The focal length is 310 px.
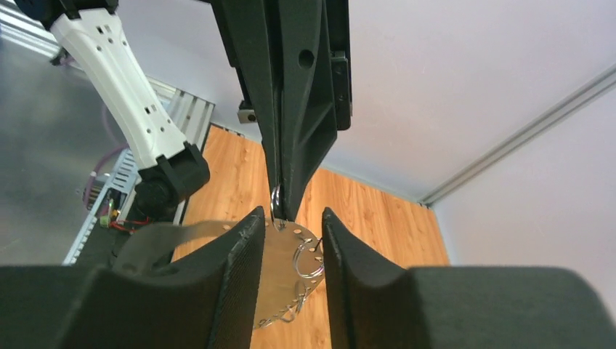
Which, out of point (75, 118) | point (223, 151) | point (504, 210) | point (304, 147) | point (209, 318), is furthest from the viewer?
point (504, 210)

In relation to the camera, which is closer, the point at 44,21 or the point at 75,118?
the point at 44,21

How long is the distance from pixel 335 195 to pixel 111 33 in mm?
561

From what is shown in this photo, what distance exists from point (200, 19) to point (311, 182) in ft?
1.386

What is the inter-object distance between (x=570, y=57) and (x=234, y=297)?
2.835 feet

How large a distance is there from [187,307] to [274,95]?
4.77 inches

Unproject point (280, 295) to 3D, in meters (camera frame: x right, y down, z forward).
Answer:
(-0.014, 0.066, 0.169)

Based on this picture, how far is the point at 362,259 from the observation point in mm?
85

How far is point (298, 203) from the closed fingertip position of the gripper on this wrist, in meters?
0.019

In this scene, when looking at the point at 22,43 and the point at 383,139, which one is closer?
the point at 22,43

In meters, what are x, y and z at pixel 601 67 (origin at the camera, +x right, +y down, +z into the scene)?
(0.651, -0.231, 0.683)

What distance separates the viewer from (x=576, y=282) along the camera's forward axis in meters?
0.032

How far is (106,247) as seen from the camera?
456mm

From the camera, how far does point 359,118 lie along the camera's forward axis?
2.553ft

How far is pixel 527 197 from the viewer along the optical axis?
0.760 m

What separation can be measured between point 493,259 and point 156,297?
0.910 metres

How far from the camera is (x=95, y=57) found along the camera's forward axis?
14.51 inches

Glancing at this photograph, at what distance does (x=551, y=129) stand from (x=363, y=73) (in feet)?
1.628

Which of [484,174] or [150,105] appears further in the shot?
[484,174]

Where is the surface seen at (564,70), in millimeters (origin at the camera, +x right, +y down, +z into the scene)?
(574, -226, 684)

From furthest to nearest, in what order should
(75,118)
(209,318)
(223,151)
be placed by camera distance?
(223,151) > (75,118) > (209,318)

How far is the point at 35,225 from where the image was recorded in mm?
428

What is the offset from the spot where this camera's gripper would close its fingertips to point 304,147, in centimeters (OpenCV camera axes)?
(0.6, -3.4, 2.9)

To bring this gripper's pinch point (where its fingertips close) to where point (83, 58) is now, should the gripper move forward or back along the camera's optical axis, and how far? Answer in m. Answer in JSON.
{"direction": "forward", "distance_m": 0.223}

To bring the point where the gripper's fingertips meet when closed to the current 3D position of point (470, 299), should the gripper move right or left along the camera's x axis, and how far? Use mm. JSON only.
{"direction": "right", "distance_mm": 23}

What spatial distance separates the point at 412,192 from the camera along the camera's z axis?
3.238 feet

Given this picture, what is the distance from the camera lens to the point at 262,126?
6.29 inches
